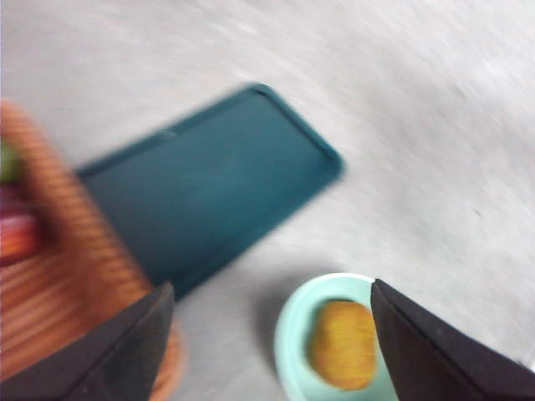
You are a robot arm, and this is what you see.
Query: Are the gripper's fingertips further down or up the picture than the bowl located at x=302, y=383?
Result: up
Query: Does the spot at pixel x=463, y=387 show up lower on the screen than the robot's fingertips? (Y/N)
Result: Y
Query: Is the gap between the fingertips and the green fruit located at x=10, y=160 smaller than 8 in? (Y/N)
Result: N
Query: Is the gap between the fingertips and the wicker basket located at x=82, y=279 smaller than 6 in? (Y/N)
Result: N
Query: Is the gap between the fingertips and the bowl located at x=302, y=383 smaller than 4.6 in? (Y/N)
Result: N
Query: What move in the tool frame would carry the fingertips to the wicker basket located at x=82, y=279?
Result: left: 6.2 in / down: 3.9 in / forward: 6.5 in
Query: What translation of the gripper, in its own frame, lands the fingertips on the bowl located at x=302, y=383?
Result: right: 0.9 in / down: 7.4 in / forward: 5.7 in
